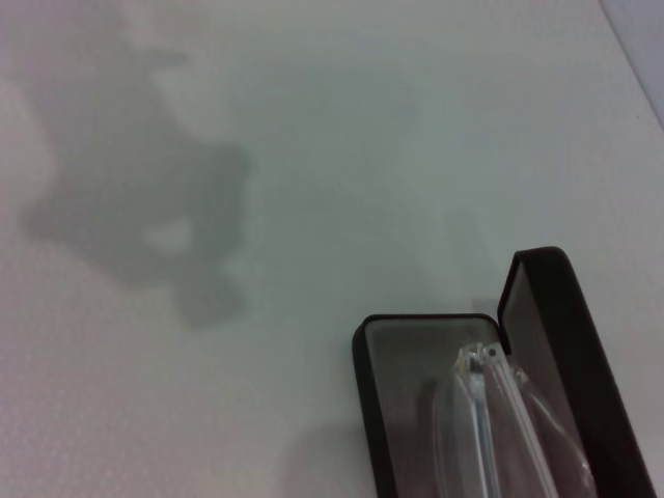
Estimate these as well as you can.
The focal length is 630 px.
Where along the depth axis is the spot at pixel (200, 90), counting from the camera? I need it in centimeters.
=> Its depth is about 32.7 cm.
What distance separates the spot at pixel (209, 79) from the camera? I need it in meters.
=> Around 0.333 m.
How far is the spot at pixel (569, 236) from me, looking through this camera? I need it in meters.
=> Around 0.367 m.
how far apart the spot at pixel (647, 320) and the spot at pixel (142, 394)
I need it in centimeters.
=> About 27.5 cm.
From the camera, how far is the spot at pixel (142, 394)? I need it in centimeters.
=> 23.6 cm from the camera.
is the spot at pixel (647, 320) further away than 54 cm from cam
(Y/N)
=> N
